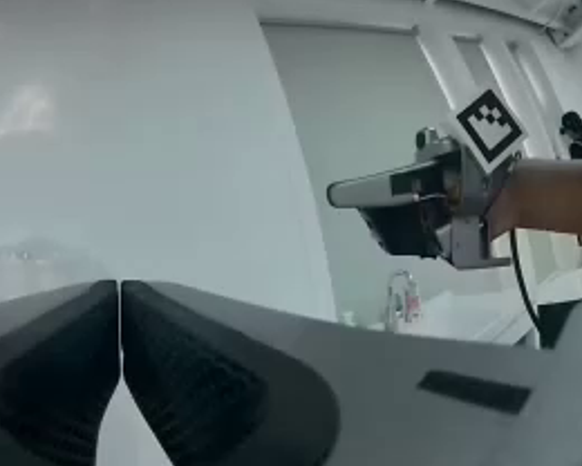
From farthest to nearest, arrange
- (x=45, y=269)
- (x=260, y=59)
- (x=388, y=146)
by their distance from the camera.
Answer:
(x=388, y=146), (x=260, y=59), (x=45, y=269)

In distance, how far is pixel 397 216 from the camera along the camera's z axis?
1.230ft

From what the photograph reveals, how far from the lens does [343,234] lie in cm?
156.8

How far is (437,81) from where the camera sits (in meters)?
2.369

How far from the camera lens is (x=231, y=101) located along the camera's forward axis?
138.5 centimetres

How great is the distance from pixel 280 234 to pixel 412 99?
139.4cm

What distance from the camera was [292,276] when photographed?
1.412m

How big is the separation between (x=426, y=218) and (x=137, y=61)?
1.314m

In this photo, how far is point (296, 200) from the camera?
1.468 meters

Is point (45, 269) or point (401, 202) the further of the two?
point (45, 269)

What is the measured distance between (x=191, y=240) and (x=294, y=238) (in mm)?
416

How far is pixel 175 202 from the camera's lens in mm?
1218

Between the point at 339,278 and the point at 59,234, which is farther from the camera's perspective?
the point at 339,278

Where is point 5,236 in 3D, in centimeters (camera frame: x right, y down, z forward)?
(-93.7, 8.1, 90.3)

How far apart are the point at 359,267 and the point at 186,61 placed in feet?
3.790

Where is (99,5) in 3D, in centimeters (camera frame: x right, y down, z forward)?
(-80.1, -103.1, 113.2)

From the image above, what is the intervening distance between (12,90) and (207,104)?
2.749ft

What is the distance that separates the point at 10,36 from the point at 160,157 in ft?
2.934

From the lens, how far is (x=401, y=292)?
1614mm

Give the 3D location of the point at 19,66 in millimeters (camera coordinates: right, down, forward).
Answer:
(-1057, -640, 934)

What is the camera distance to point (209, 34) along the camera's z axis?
4.544 feet

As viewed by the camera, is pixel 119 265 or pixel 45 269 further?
pixel 119 265

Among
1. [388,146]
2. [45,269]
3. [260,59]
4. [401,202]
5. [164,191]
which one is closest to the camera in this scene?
[401,202]
